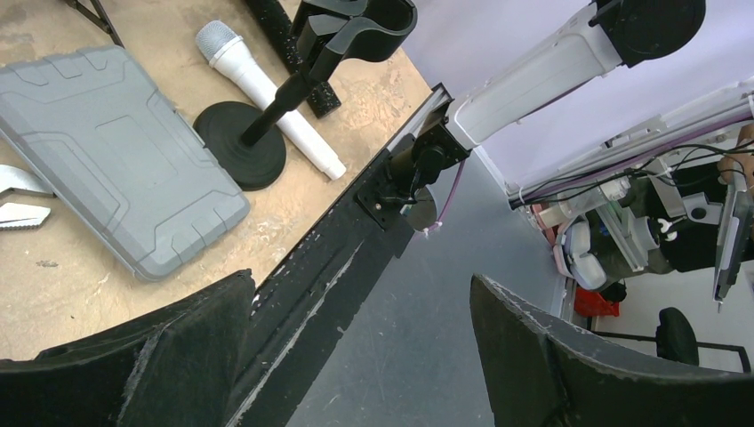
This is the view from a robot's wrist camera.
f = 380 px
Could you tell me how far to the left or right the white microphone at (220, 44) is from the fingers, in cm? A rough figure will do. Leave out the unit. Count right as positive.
-17
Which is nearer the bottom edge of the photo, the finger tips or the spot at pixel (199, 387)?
the spot at pixel (199, 387)
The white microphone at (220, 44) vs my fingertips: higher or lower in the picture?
higher
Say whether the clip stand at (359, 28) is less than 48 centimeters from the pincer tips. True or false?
true
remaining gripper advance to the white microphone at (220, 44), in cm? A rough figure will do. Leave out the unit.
35
